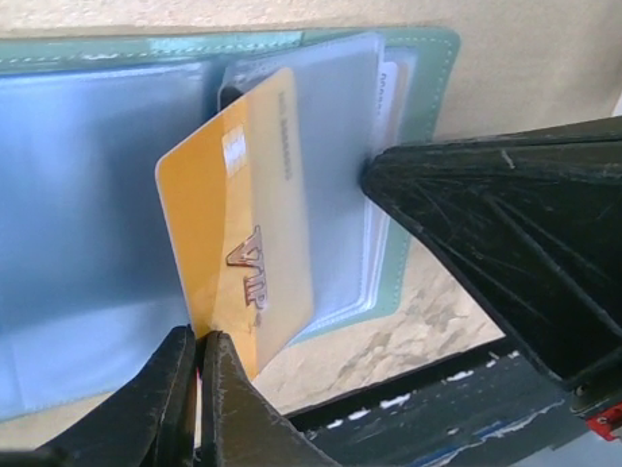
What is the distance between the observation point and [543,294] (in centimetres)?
16.4

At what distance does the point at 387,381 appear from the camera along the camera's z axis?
27.7 centimetres

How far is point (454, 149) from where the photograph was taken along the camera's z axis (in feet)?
0.552

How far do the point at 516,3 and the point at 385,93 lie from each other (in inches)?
2.23

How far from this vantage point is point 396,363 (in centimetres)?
27.3

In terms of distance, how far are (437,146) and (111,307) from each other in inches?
4.11

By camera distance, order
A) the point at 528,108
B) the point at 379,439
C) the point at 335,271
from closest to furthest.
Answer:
the point at 335,271, the point at 528,108, the point at 379,439

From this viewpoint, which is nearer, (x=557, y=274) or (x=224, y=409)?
(x=224, y=409)

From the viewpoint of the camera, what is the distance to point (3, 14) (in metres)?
0.111

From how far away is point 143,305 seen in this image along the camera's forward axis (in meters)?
0.165

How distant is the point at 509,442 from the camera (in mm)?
387

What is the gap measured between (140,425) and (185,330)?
0.054 m

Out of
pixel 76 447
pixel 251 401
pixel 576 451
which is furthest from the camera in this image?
pixel 576 451

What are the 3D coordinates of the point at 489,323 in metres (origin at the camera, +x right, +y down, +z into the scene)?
(0.089, 0.046, 0.307)

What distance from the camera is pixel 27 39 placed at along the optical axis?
116 millimetres

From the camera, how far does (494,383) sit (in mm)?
338

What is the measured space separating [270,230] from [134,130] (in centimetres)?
4.4

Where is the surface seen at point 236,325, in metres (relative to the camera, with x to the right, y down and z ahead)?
(-0.020, 0.024, 0.151)

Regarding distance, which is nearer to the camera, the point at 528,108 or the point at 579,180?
the point at 579,180

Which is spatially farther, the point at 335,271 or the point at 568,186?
the point at 335,271

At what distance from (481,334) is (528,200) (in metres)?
0.164

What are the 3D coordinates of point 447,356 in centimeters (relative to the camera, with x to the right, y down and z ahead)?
(6.7, 6.2, 30.1)

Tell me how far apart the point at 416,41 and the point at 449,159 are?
0.139 ft
